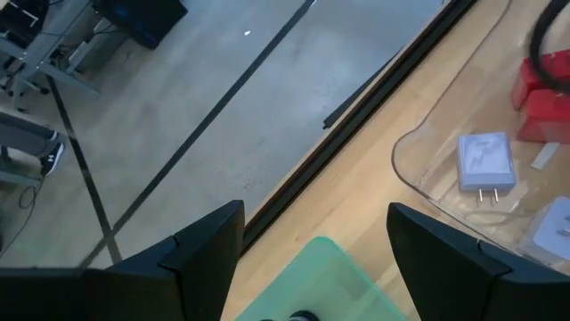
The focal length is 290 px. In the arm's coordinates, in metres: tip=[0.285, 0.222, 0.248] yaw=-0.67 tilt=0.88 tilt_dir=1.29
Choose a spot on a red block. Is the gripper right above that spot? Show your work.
Red block: pixel (545, 128)
Going straight down, the gripper lands at: (392, 270)
Error right in the picture ≈ 0.163 m
Error up in the picture ≈ 0.119 m
Picture right, in the arm's axes = (cos(yaw), sin(yaw)) = (cos(-0.67), sin(-0.67)) = (0.784, -0.621)
Picture up, in the arm's axes = (-sin(yaw), cos(yaw)) = (0.621, 0.784)
Move = error right × picture right + error up × picture up = 0.163 × (0.784, -0.621) + 0.119 × (0.621, 0.784) = (0.202, -0.008) m
Goal = tip + move = (0.285, 0.222) + (0.202, -0.008) = (0.487, 0.214) m
Length of the move = √(0.202² + (-0.008)²) = 0.202 m
Lined up (within 0.02 m)? 0.202 ≥ 0.02, so no
